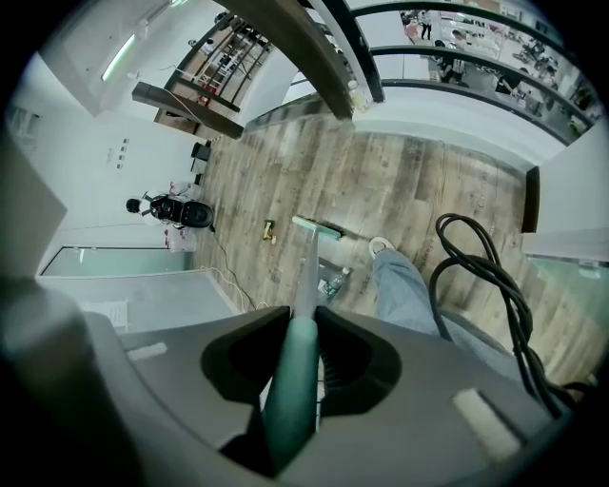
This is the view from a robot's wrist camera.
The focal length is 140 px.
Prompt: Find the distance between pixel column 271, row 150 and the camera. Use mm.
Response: Close to 1213 millimetres.

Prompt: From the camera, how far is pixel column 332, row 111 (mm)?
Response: Looks like 763 millimetres.

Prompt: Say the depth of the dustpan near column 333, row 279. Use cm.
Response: I'd say 85.3 centimetres.

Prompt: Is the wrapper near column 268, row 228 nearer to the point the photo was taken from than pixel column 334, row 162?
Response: No.

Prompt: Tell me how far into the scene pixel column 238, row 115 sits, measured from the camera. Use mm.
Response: About 1482 millimetres.

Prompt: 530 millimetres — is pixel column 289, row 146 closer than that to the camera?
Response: No.

